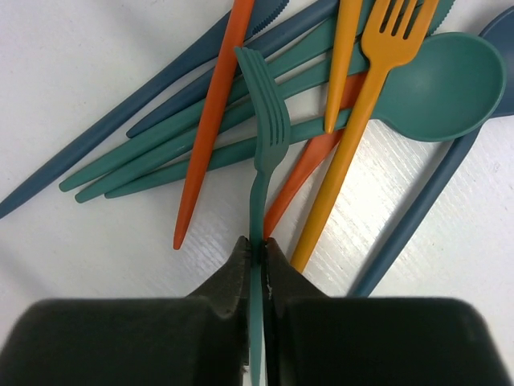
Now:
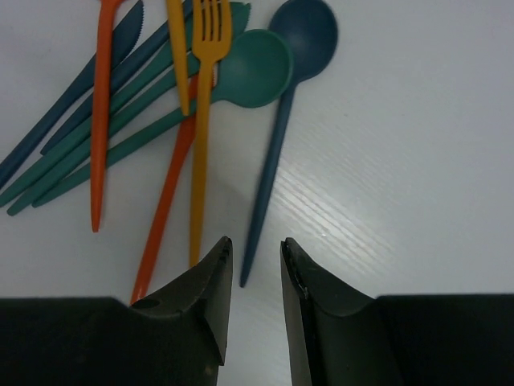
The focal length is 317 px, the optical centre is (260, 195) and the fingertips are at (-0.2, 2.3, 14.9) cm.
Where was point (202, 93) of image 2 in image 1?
[363, 106]
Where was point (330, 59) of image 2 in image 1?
out of view
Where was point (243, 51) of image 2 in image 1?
[433, 62]
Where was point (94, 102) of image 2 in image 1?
[213, 83]
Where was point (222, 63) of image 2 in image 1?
[395, 70]
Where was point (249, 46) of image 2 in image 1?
[443, 56]
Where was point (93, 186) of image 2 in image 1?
[186, 191]
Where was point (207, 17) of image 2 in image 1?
[399, 1]
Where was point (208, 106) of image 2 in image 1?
[364, 125]
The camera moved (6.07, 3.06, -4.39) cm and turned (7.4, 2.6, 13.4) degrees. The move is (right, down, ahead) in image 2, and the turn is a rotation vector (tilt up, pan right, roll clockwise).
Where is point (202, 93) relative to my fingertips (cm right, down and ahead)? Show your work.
Match in image 1: (363, 106)
Lens distortion: small
Corrected for the turn = (363, 106) rotated by (-7.4, -2.6, -13.4) degrees = (327, 131)
Disparity in x = 327 - 202 = 125 px
Pixels from centre = 327 - 260 = 67 px
Depth = (focal length · move right - pixels from centre · move ahead) / disparity = (317 · 6.07 - 67 · (-4.39)) / 125 = (1924.19 - (-294.13)) / 125 = 2218.32 / 125 = 17.7 cm
Right of the camera = (x - centre x) · depth / focal length = (202 - 260) · 17.7 / 317 = -3.2 cm
Down from the camera = (y - centre y) · depth / focal length = (93 - 195) · 17.7 / 317 = -5.7 cm
Offset = (right, down, depth) - fingertips = (-3.2, -5.7, 17.7) - (-0.2, 2.3, 14.9) = (-3.0, -8.0, 2.8) cm
If I closed now, would that point be between the fingertips? no
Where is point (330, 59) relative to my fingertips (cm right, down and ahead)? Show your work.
Match in image 1: out of view, so can't triangulate
Depth ≈ 18.3 cm
Right of the camera = (x - centre x) · depth / focal length = (330 - 260) · 18.3 / 317 = 4.0 cm
Down from the camera = (y - centre y) · depth / focal length = (59 - 195) · 18.3 / 317 = -7.9 cm
Offset = (right, down, depth) - fingertips = (4.0, -7.9, 18.3) - (-0.2, 2.3, 14.9) = (4.2, -10.2, 3.4) cm
If I closed now, would that point be between the fingertips? no
